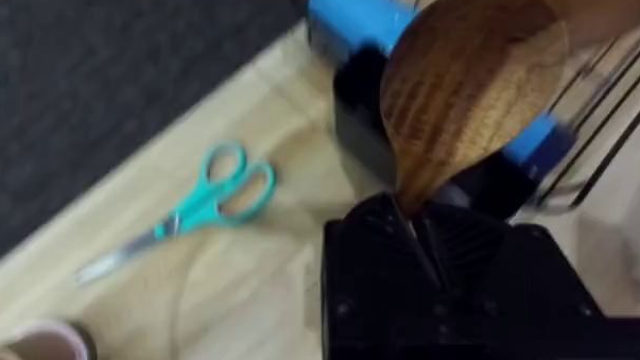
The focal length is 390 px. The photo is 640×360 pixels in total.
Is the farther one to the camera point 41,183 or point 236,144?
point 41,183

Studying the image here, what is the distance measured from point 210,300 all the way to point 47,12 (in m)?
1.457

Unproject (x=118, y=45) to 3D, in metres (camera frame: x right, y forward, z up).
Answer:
(-0.678, 1.297, 0.453)

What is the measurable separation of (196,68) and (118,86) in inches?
10.20

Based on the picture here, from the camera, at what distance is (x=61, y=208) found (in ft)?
3.774

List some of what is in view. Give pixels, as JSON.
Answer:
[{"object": "brown wooden spoon", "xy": [469, 92]}]

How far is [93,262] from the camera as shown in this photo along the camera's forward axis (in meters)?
0.368

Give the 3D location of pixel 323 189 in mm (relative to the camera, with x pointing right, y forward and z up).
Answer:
(3, 388, -10)

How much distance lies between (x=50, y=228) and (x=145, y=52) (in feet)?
3.534

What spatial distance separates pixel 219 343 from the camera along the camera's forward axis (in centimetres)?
34.9

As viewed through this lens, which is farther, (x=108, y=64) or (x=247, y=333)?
(x=108, y=64)

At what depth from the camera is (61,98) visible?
1.245 metres

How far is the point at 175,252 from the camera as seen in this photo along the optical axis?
371mm

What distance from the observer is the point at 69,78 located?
1.264 metres

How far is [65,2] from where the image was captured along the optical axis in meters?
1.339

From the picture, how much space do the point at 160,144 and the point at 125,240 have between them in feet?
0.332

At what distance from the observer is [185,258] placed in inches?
14.54

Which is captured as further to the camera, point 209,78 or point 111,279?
point 209,78
